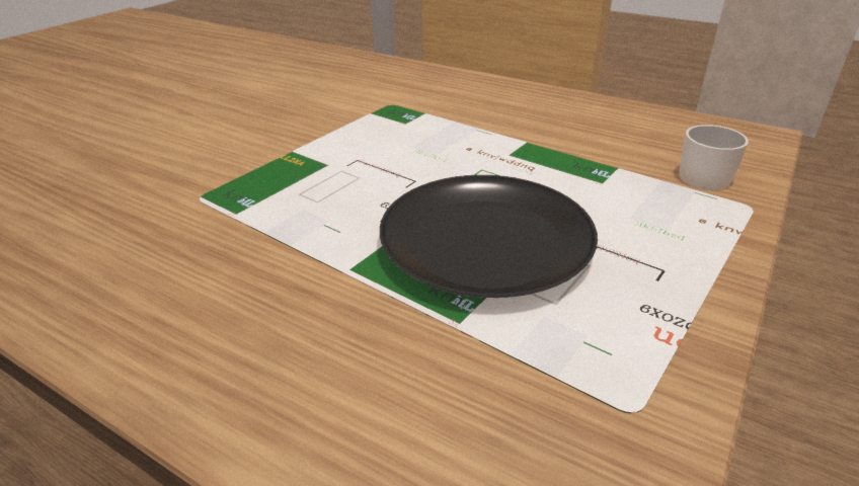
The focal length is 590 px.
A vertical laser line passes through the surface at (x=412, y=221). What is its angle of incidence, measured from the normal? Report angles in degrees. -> 21
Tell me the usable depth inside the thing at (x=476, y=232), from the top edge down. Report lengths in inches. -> 0.5
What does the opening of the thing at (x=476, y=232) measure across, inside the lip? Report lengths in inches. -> 6.2
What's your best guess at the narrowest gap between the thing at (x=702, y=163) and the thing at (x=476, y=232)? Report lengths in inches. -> 4.9
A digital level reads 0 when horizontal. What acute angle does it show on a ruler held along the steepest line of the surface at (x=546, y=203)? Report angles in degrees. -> 28
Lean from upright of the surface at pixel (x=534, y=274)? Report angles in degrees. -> 88
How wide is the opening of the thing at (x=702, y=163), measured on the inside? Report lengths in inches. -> 1.8
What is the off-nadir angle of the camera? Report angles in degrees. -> 55
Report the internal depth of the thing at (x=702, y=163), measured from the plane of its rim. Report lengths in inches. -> 1.5
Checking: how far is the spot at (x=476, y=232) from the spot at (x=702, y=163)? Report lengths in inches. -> 8.3
